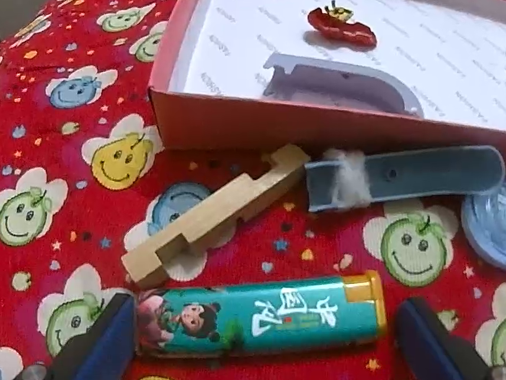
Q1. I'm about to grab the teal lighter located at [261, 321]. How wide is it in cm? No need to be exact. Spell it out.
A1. Two centimetres.

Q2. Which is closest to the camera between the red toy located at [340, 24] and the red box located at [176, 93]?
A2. The red box.

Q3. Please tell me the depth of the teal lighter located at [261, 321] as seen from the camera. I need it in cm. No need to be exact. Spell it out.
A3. Ten centimetres.

